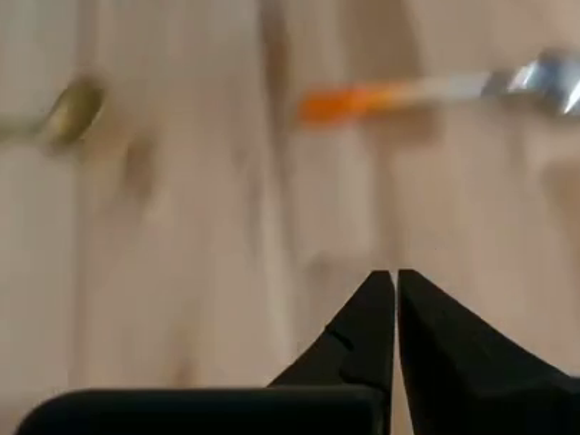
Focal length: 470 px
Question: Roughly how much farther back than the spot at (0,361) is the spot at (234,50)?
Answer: 3.9 cm.

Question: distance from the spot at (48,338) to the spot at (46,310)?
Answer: 1.2 cm.

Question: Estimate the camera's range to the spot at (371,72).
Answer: 24.7 cm.

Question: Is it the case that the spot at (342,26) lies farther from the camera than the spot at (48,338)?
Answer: Yes.

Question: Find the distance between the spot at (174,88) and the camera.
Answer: 25.5 cm.

